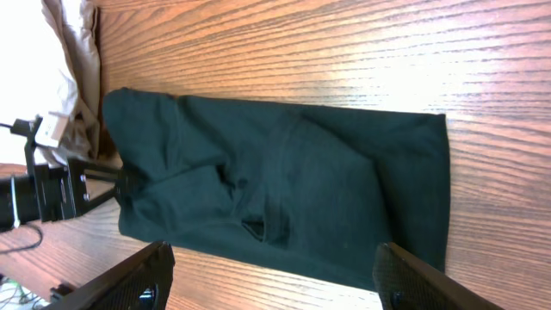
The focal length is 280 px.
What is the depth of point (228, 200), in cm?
32.2
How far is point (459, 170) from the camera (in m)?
0.24
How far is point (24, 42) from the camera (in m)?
0.39
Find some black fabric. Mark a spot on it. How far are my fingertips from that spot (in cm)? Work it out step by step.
Where the fingertips would meet: pixel (272, 256), depth ≈ 9.5 cm
Black fabric: pixel (287, 184), depth ≈ 25.7 cm
Forward = object depth − fingertip depth = 25.7 − 9.5 = 16.2 cm
Right of the fingertips ≈ 1.4 cm
Down from the fingertips ≈ -0.7 cm
Total distance = √(forward² + right² + down²) = √(16.2² + 1.4² + (-0.7)²) = 16.3 cm
